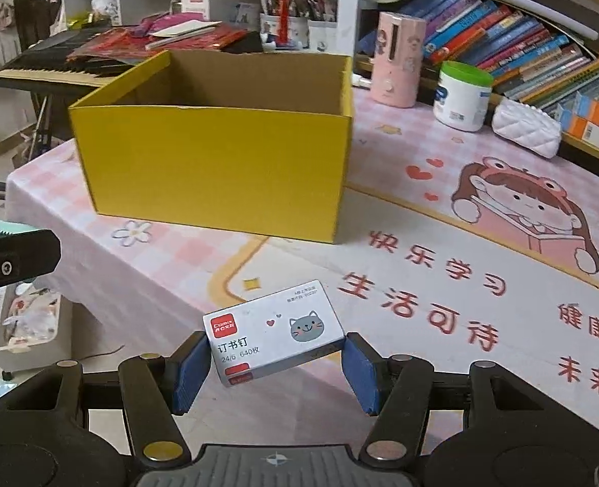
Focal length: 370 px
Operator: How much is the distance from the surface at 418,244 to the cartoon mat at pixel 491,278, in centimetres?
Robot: 7.8 cm.
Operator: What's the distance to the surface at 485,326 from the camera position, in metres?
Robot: 0.276 m.
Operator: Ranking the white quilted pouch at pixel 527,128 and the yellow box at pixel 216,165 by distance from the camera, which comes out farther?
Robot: The white quilted pouch.
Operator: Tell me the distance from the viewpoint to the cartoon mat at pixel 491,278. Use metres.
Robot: 0.318 m.
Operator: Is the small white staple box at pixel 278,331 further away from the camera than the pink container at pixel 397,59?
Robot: Nope.
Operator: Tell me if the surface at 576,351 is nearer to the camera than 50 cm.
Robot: Yep.
